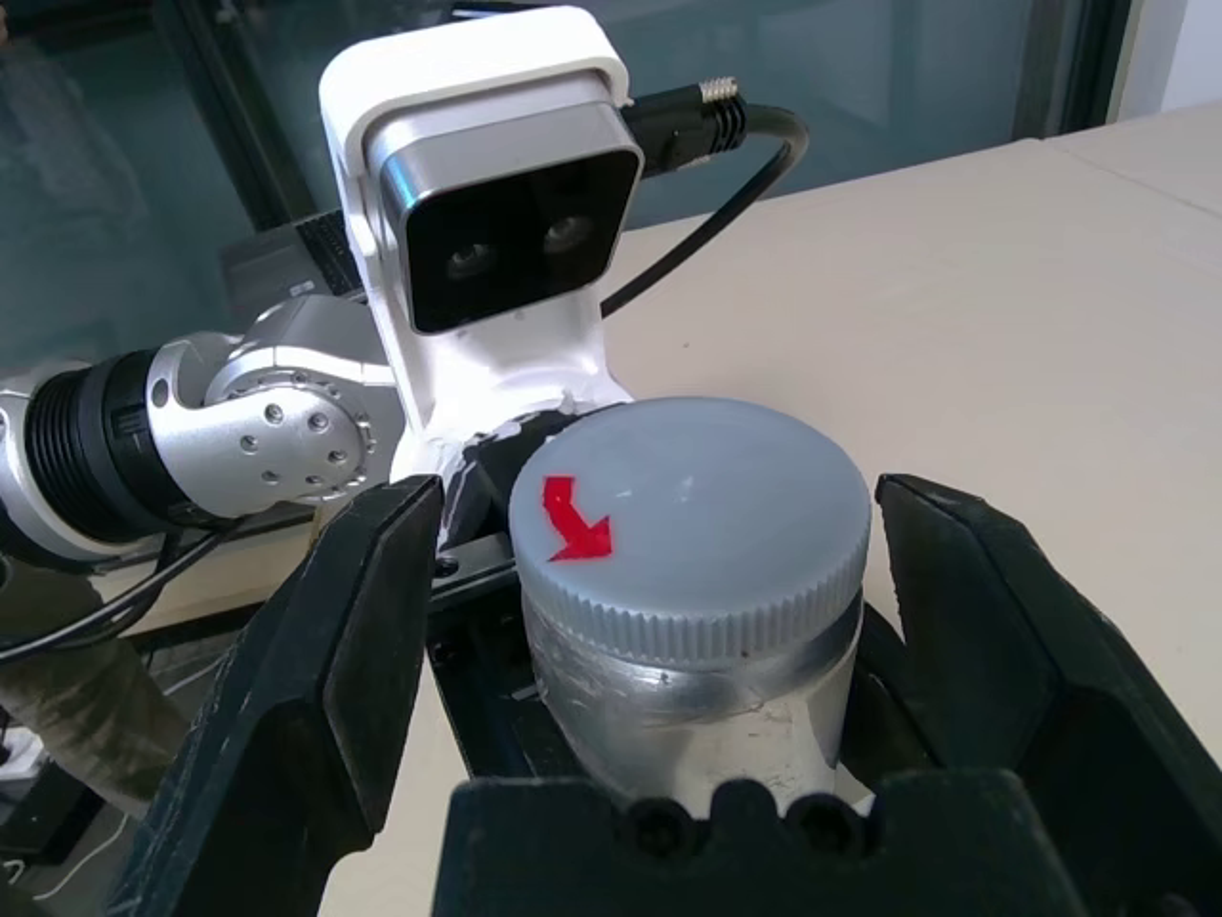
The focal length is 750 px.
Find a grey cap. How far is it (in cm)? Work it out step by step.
Pixel: (690, 530)
Endpoints: (510, 533), (867, 533)
Apparent span = 867 - 510 = 357 px
Physical span: about 4.8 cm
Depth = focal length * physical span / apparent span = 750 * 4.8 / 357 = 10.1 cm
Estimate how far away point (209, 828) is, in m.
0.064
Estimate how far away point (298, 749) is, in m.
0.078
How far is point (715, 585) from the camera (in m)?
0.093
